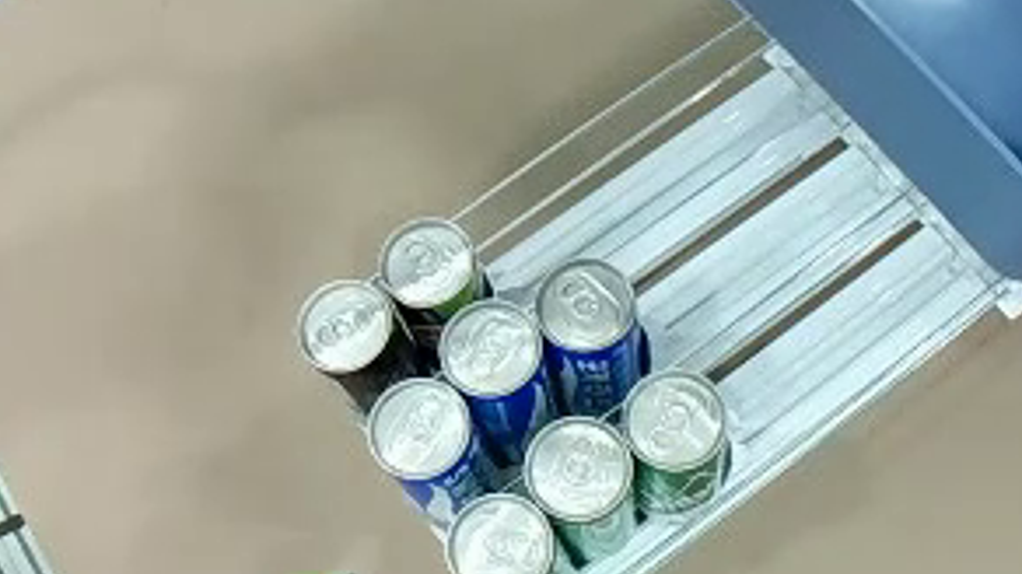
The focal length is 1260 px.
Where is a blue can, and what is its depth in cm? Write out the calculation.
Location: (586, 306)
Edge pixels: (551, 348), (643, 326)
Apparent span = sqrt((643 - 551)^2 + (348 - 326)^2) = 95 px
True span ≈ 4.7 cm
Depth = focal length * true span / apparent span = 1260 * 4.7 / 95 = 62.3 cm
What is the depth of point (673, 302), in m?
0.775
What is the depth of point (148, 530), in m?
0.725
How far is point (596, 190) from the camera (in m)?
0.813
